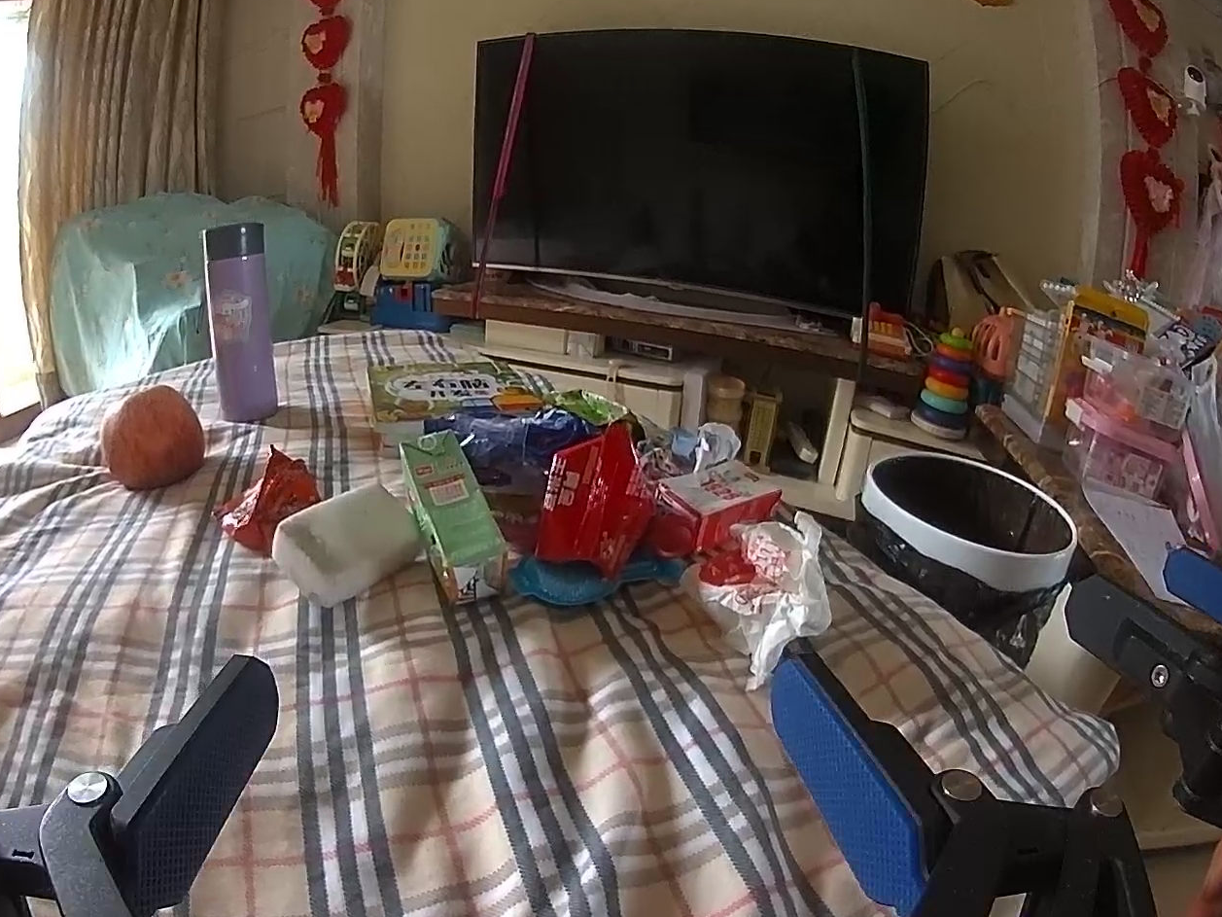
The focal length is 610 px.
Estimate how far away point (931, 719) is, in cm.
24.1
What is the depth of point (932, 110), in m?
1.11
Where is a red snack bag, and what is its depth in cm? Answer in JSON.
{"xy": [596, 503], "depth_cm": 31.6}
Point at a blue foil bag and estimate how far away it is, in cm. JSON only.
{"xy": [517, 437], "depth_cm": 34.8}
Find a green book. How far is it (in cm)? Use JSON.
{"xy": [443, 397], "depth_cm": 56.6}
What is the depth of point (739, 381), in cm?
140.5
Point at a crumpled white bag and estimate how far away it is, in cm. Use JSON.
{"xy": [775, 589], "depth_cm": 27.3}
